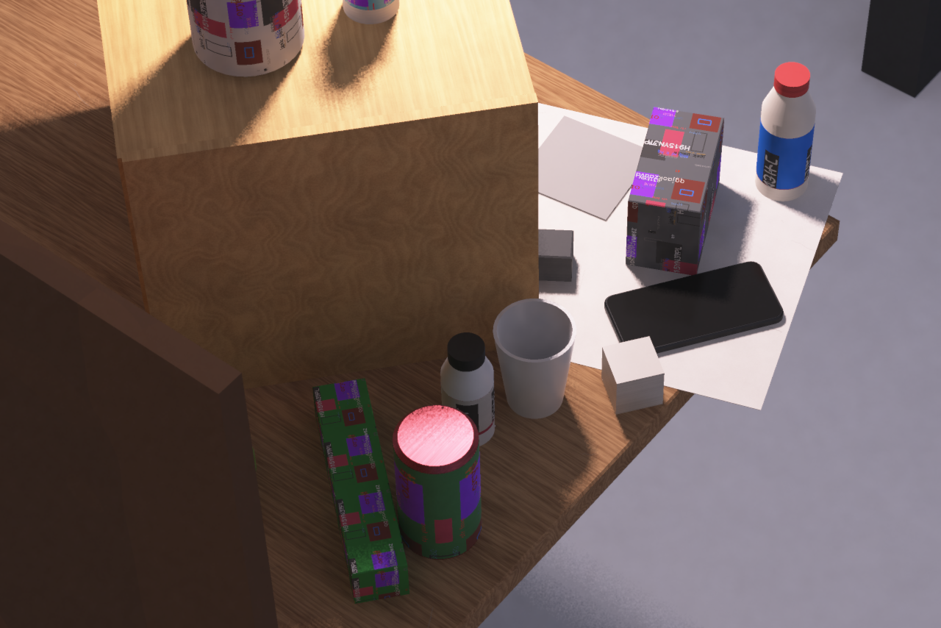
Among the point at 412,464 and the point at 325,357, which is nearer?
the point at 412,464

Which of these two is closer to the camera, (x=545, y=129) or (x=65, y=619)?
(x=65, y=619)

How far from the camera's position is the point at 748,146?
3562mm

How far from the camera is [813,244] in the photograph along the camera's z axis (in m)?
2.239

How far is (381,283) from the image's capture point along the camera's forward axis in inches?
81.85

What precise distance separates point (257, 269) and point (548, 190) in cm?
35.0

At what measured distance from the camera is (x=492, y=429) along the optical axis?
2.105 metres

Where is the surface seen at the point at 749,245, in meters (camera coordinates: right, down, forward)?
(0.243, -0.060, 2.240)

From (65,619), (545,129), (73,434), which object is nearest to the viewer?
(73,434)

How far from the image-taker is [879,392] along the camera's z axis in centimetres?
327.9

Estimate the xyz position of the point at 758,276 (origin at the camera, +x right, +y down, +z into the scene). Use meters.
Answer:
(0.247, -0.032, 2.206)

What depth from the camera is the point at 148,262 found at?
201.1 centimetres

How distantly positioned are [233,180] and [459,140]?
175 millimetres

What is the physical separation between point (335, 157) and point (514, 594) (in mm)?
1231

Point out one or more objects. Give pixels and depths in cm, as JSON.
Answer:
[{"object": "bottle", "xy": [786, 134], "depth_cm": 220.9}, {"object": "box", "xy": [674, 191], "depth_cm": 217.1}]

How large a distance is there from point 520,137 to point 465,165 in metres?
0.049

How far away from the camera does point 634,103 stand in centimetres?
362.1

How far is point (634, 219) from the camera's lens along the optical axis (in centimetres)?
218.2
